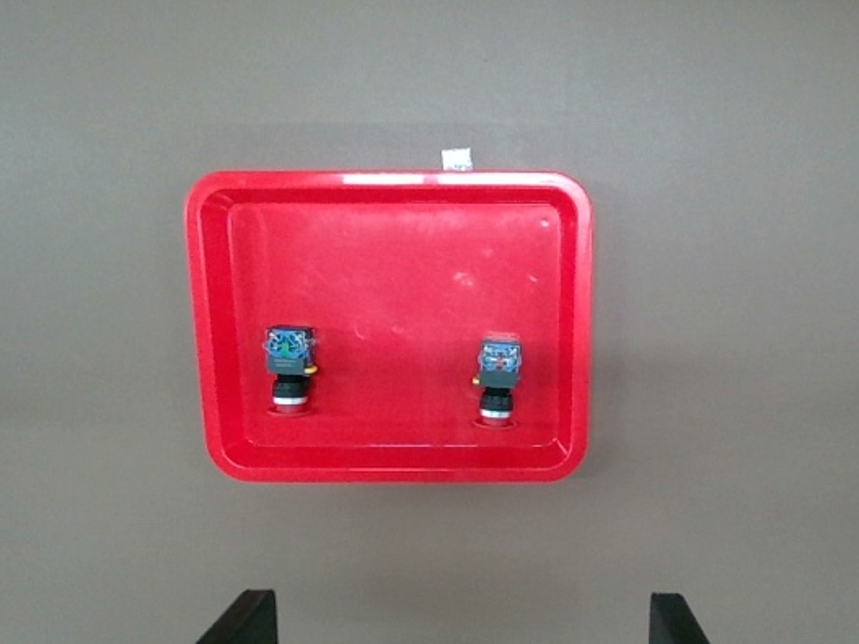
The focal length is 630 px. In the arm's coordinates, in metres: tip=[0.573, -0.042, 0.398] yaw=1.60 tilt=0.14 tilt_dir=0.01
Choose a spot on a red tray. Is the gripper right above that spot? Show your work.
Red tray: pixel (405, 266)
Going straight down, the gripper lands at: (494, 339)
Offset right in the picture ≈ -0.075 m
Offset up in the picture ≈ 0.062 m
Picture right, in the arm's axes = (cos(yaw), sin(yaw)) = (cos(1.60), sin(1.60)) = (-0.029, 1.000)
Picture up, in the arm's axes = (-sin(yaw), cos(yaw)) = (-1.000, -0.029)
Move = offset right × picture right + offset up × picture up = -0.075 × (-0.029, 1.000) + 0.062 × (-1.000, -0.029) = (-0.060, -0.077) m
New position = tip + move = (0.573, -0.042) + (-0.060, -0.077) = (0.513, -0.119) m
Distance to move = √((-0.060)² + (-0.077)²) = 0.098 m
Lined up (within 0.02 m)? 0.098 ≥ 0.02, so no
